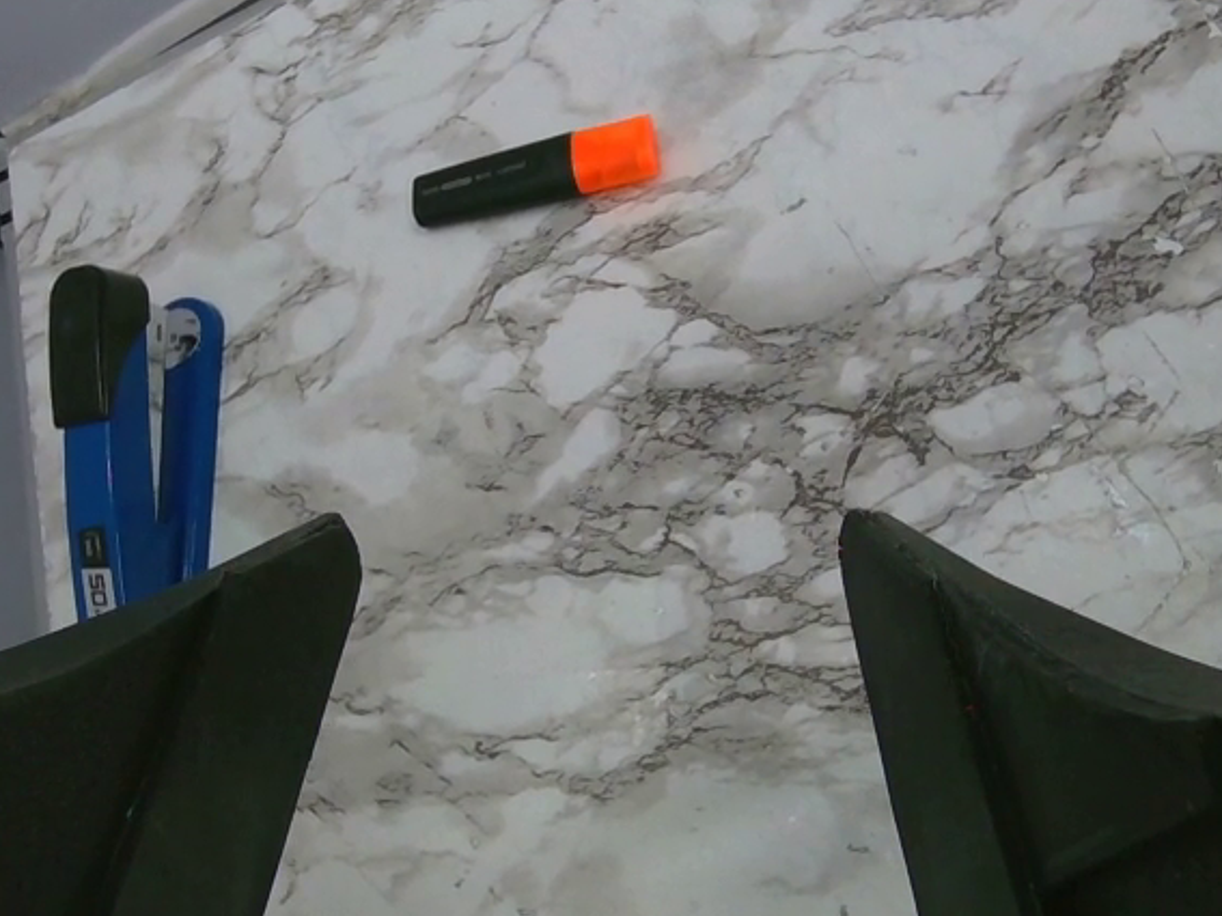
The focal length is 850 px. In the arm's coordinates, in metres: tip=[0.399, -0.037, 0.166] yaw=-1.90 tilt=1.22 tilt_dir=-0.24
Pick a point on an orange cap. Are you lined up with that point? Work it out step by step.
Orange cap: pixel (615, 156)
Where the gripper would land if lowered vertically: (729, 621)
Offset right in the picture ~ -0.033 m
Offset up in the picture ~ 0.177 m
Picture right, in the arm's axes = (cos(yaw), sin(yaw)) = (cos(-1.90), sin(-1.90)) = (-0.323, -0.946)
Picture up, in the arm's axes = (-sin(yaw), cos(yaw)) = (0.946, -0.323)
Move = offset right * picture right + offset up * picture up = -0.033 * (-0.323, -0.946) + 0.177 * (0.946, -0.323) = (0.178, -0.026) m
Target = tip + move = (0.399, -0.037) + (0.178, -0.026) = (0.577, -0.063) m
Distance to move = sqrt(0.178**2 + (-0.026)**2) = 0.180 m
Lined up (within 0.02 m)? 0.180 >= 0.02, so no
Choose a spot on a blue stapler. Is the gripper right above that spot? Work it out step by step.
Blue stapler: pixel (126, 352)
Where the gripper would land if lowered vertically: (729, 621)
Offset right in the picture ~ -0.224 m
Offset up in the picture ~ 0.105 m
Picture right, in the arm's axes = (cos(yaw), sin(yaw)) = (cos(-1.90), sin(-1.90)) = (-0.323, -0.946)
Picture up, in the arm's axes = (-sin(yaw), cos(yaw)) = (0.946, -0.323)
Move = offset right * picture right + offset up * picture up = -0.224 * (-0.323, -0.946) + 0.105 * (0.946, -0.323) = (0.172, 0.178) m
Target = tip + move = (0.399, -0.037) + (0.172, 0.178) = (0.571, 0.141) m
Distance to move = sqrt(0.172**2 + 0.178**2) = 0.248 m
Lined up (within 0.02 m)? 0.248 >= 0.02, so no
